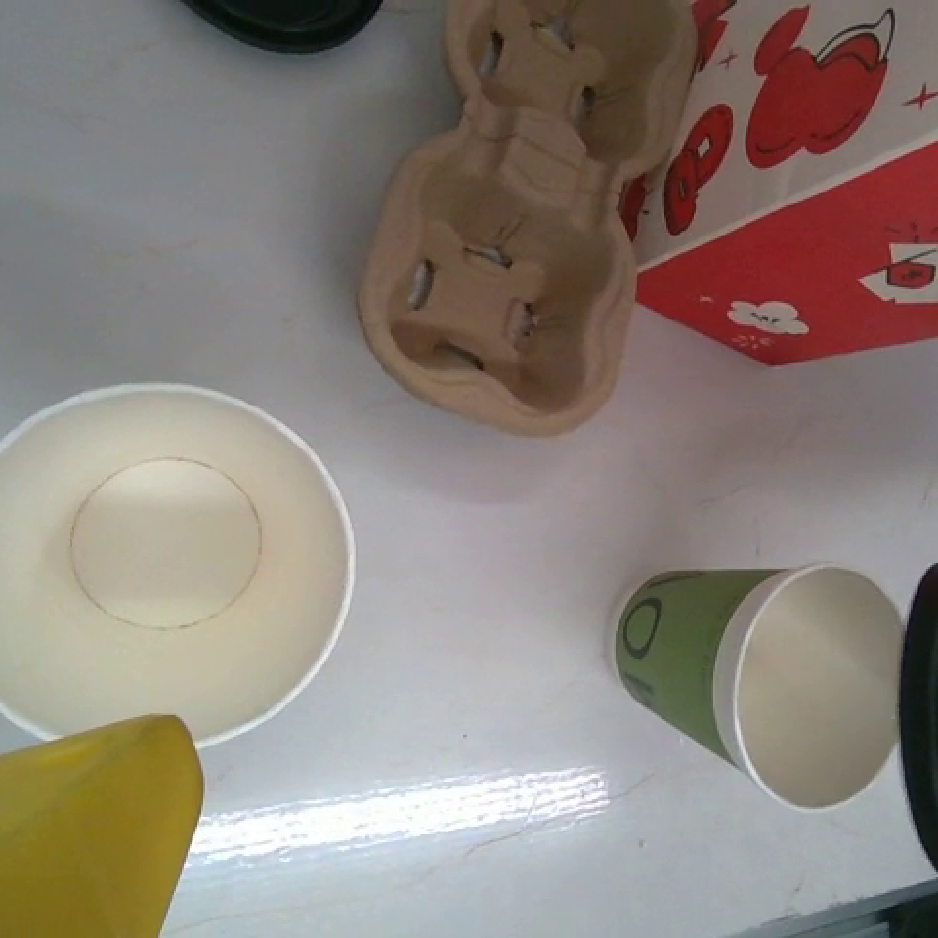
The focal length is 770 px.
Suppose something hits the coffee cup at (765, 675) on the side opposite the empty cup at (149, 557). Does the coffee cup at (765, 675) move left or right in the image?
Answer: Left
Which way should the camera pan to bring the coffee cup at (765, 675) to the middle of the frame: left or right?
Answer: Right
